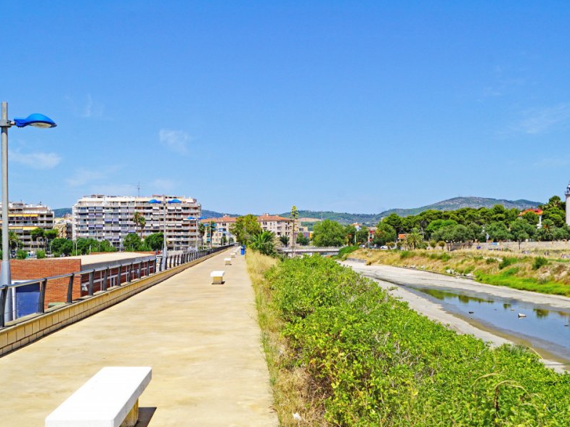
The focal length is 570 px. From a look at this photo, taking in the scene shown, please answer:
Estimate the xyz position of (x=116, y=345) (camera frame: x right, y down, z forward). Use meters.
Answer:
(-3.11, 2.44, 10.70)

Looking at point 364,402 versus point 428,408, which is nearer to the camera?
point 428,408

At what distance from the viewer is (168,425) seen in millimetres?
6156

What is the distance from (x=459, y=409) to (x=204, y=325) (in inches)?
385

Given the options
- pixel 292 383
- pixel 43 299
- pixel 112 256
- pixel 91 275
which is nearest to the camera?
pixel 292 383

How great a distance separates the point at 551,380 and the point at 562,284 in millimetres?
44471

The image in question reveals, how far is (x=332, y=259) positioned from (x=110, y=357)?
49.8 ft

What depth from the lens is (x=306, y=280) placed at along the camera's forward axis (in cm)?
1215

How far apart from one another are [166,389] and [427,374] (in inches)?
142

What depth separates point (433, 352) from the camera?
20.9 ft

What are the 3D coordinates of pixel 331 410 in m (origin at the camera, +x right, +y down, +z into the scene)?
(0.46, 1.97, 5.70)

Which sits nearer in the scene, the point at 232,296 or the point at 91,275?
the point at 91,275

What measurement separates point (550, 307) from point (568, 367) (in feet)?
63.6

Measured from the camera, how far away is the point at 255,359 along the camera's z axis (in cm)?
963

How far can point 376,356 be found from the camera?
6166 millimetres

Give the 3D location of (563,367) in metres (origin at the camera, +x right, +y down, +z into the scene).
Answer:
(8.49, 4.72, 17.25)

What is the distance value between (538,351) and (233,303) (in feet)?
36.8

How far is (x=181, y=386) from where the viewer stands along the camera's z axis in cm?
778

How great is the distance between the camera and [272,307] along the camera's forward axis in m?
12.9

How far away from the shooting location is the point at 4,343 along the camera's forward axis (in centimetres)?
973

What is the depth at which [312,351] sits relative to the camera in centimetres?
694

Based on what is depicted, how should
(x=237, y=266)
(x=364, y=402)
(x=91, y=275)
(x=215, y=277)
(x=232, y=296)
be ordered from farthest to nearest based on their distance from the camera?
(x=237, y=266) > (x=215, y=277) > (x=232, y=296) > (x=91, y=275) > (x=364, y=402)
